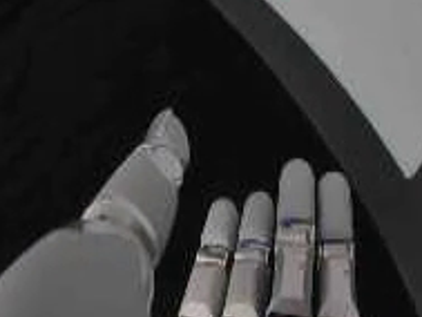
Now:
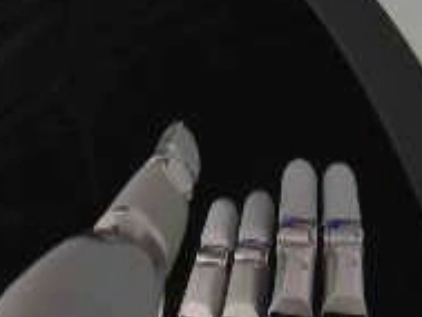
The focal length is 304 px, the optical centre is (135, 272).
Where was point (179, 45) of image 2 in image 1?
[135, 83]
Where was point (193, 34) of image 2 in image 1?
[146, 71]
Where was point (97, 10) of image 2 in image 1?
[57, 59]
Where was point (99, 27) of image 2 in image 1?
[60, 76]
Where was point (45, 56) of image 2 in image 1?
[12, 108]
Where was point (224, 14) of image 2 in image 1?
[173, 48]
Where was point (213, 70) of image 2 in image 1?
[166, 101]
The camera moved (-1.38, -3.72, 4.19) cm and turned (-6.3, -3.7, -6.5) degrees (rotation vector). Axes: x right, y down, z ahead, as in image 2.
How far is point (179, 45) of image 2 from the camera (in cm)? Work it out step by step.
Match in image 1: (135, 83)
Lens distortion: too large to triangulate
Depth ≈ 73.1 cm
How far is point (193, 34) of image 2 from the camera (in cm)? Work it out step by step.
Match in image 1: (146, 71)
Lens distortion: too large to triangulate
Depth ≈ 72.2 cm
